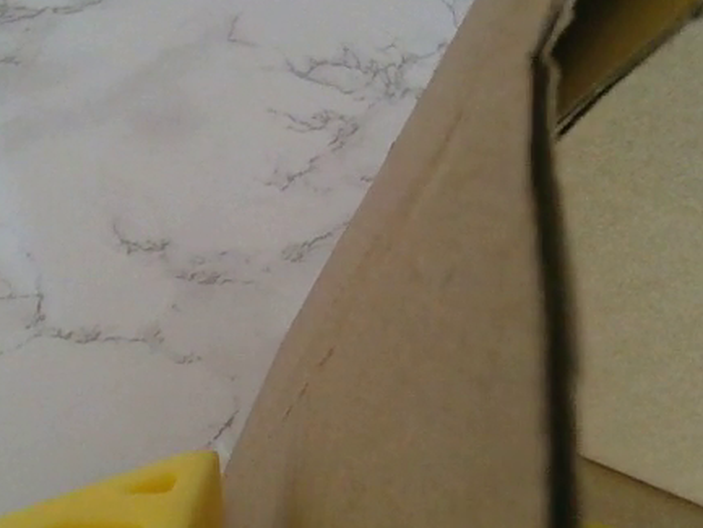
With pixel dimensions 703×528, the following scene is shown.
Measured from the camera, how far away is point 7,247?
7.11 inches

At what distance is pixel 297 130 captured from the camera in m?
0.237

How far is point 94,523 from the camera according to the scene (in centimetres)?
6.7

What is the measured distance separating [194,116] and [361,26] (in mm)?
92

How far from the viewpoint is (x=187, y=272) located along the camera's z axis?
0.196 meters

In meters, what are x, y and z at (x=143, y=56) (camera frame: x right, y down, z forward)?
(-0.077, -0.077, 0.231)

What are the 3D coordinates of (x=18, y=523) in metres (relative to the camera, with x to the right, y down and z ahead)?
(-0.037, 0.029, 0.066)

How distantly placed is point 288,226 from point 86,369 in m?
0.081

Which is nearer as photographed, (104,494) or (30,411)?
(104,494)

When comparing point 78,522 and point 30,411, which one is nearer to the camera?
point 78,522

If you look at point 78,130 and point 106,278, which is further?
point 78,130

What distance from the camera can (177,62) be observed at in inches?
9.25

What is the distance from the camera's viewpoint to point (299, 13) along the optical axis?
26.7 centimetres

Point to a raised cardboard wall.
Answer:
(422,390)

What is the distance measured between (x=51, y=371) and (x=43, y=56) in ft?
0.384

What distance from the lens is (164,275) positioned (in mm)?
193

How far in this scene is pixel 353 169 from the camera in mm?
236

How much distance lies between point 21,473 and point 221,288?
0.077 metres
